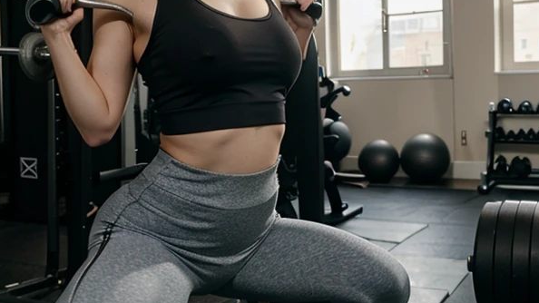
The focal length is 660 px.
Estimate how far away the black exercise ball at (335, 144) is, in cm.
510.2
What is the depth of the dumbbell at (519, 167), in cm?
491.4
